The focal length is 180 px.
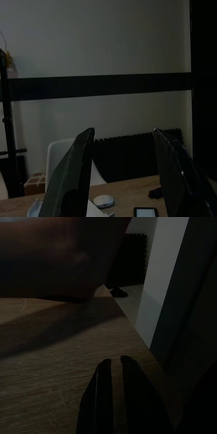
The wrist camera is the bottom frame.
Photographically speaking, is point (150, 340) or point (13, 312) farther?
point (150, 340)

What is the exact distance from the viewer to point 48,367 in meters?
0.148

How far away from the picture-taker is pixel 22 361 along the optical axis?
0.491 feet

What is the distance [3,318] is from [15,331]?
35mm

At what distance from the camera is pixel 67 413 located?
118 mm

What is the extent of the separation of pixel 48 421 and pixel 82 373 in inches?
1.71

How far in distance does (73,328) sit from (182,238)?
0.463m

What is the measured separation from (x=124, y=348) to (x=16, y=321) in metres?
0.124

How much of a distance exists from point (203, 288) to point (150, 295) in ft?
0.579

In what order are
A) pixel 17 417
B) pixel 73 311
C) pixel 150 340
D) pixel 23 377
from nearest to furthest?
pixel 17 417, pixel 23 377, pixel 73 311, pixel 150 340

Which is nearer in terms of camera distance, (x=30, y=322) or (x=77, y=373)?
(x=77, y=373)

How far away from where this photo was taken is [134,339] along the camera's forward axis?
19.1 centimetres

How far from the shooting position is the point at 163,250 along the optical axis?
23.12 inches

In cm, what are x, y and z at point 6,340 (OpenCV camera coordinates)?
(-9.8, 1.5, 17.0)

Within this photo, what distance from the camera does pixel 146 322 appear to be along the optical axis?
747 millimetres

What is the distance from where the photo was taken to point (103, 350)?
0.171 metres

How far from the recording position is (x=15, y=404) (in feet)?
0.391

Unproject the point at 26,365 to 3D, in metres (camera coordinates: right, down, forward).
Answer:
(-0.067, 0.033, 0.147)

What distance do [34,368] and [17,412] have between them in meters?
0.036

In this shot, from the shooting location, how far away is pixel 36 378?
0.450 ft

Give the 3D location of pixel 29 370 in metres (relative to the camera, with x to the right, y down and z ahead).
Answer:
(-0.063, 0.036, 0.143)

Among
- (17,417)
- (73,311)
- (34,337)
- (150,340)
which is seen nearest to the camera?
(17,417)

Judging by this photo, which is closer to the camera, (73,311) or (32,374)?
(32,374)
